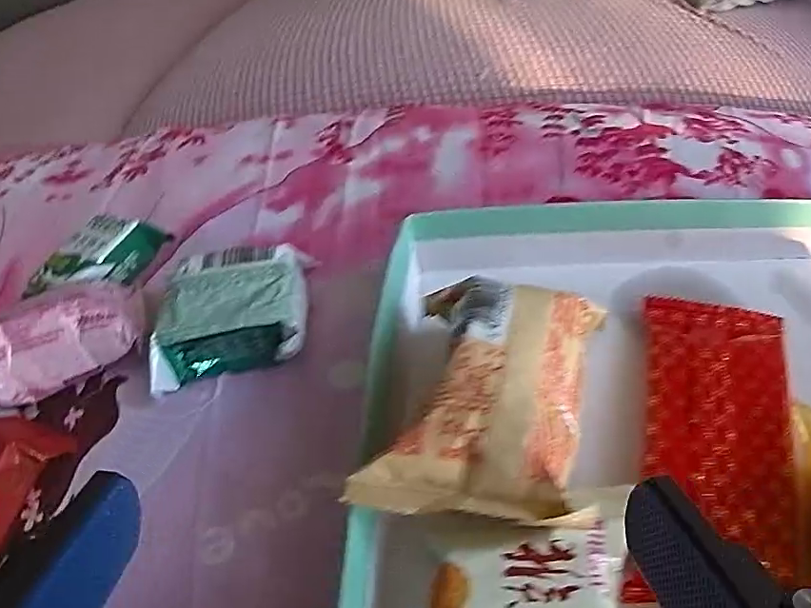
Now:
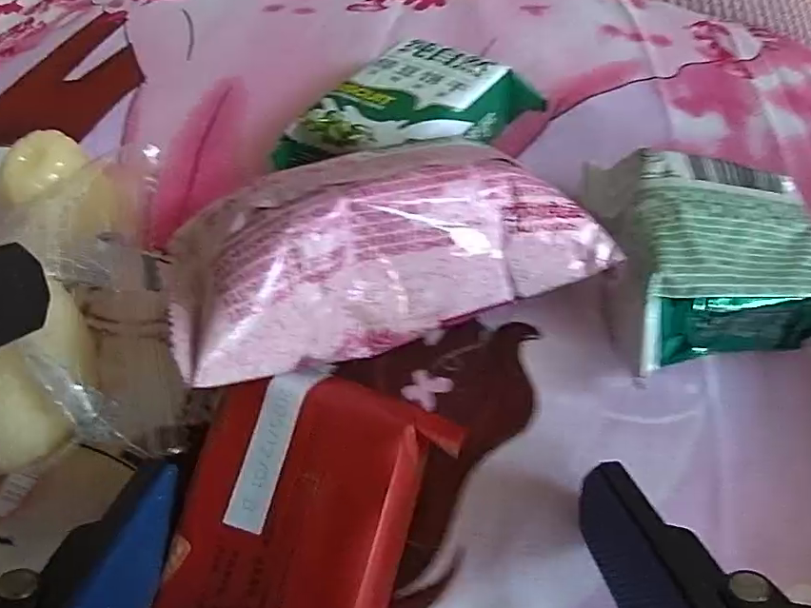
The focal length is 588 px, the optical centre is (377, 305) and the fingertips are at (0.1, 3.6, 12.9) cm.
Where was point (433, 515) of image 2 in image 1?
[61, 482]
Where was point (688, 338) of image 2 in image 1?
[190, 366]
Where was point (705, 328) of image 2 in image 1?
[189, 359]
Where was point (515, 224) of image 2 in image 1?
[82, 327]
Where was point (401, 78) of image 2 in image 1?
[78, 245]
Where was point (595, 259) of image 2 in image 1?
[125, 338]
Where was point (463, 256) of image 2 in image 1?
[61, 346]
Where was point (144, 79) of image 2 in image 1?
out of view
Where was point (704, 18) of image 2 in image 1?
[343, 117]
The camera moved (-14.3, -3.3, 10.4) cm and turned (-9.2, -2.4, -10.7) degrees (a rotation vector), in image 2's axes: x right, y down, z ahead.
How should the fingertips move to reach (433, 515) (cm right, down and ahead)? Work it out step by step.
In image 1: (61, 482)
Lens distortion: too large to triangulate
Estimated depth ≈ 12.2 cm
Right of the camera ≈ 1.2 cm
Down from the camera ≈ 4.6 cm
Offset = (right, down, depth) − fingertips = (1.2, 4.6, 12.2) − (0.1, 3.6, 12.9) = (1.1, 1.0, -0.7) cm
Would closing now pinch that exact spot? yes
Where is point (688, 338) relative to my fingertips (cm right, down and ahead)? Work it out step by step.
In image 1: (190, 366)
Lens distortion: too large to triangulate
Estimated depth ≈ 12.8 cm
Right of the camera ≈ 7.6 cm
Down from the camera ≈ 0.8 cm
Offset = (right, down, depth) − fingertips = (7.6, 0.8, 12.8) − (0.1, 3.6, 12.9) = (7.5, -2.8, -0.1) cm
Would closing now pinch that exact spot? no
